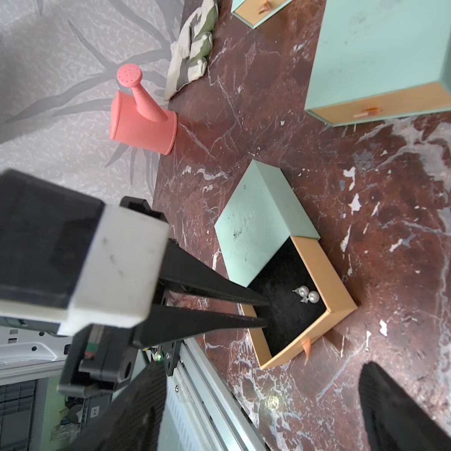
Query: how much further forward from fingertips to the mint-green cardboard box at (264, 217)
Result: ~14 centimeters.
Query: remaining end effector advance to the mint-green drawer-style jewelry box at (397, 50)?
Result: ~10 centimeters.
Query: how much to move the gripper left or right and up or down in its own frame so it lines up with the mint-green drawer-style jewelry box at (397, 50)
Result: 7 centimeters to the right, 11 centimeters up.
